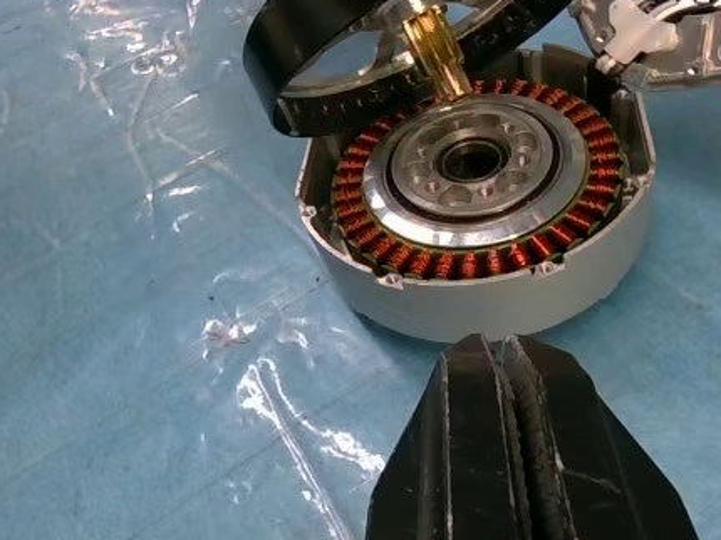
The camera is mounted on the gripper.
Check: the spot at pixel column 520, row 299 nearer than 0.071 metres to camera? No
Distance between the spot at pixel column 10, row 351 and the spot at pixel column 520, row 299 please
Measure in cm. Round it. 16 centimetres
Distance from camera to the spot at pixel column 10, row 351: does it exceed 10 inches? No
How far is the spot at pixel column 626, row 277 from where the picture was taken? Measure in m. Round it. 0.18 metres
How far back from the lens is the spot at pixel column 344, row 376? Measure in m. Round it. 0.18 metres
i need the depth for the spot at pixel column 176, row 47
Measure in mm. 306 millimetres
